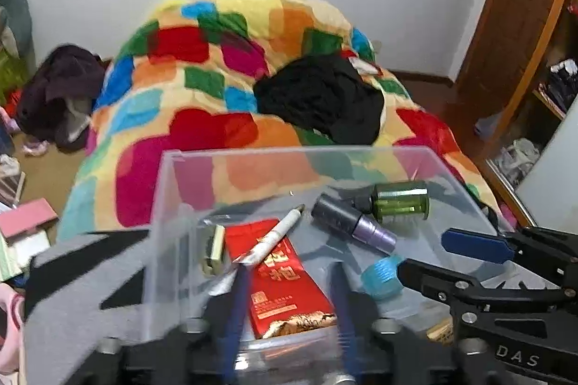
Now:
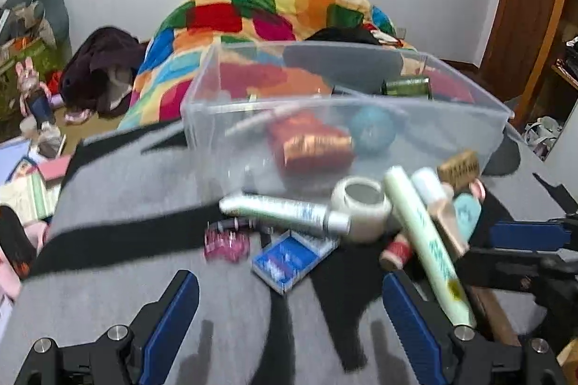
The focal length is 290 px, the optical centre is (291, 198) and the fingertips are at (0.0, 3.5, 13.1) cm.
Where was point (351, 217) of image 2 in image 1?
out of view
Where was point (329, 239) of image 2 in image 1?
out of view
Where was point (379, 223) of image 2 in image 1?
out of view
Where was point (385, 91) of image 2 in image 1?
[372, 204]
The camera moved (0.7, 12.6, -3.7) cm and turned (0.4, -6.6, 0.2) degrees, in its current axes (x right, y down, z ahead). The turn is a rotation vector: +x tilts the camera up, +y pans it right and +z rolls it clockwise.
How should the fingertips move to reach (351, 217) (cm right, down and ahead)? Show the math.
Match in image 1: out of view, so can't triangulate
Depth by eye ≈ 16.4 cm
Right of the camera = (x - centre x) · depth / focal length = (351 - 291) · 16.4 / 290 = 3.4 cm
Down from the camera = (y - centre y) · depth / focal length = (217 - 198) · 16.4 / 290 = 1.1 cm
Offset = (right, down, depth) - fingertips = (3.4, 1.1, 16.4) - (0.0, 3.5, 13.1) = (3.4, -2.4, 3.3) cm
Would the fingertips close on that exact spot? no
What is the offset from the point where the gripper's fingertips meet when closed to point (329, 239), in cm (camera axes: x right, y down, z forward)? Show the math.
Match in image 1: out of view, so can't triangulate
Depth by eye ≈ 16.9 cm
Right of the camera = (x - centre x) · depth / focal length = (329 - 291) · 16.9 / 290 = 2.2 cm
Down from the camera = (y - centre y) · depth / focal length = (239 - 198) · 16.9 / 290 = 2.4 cm
Offset = (right, down, depth) - fingertips = (2.2, 2.4, 16.9) - (0.0, 3.5, 13.1) = (2.2, -1.1, 3.8) cm
Would the fingertips close on that exact spot? no
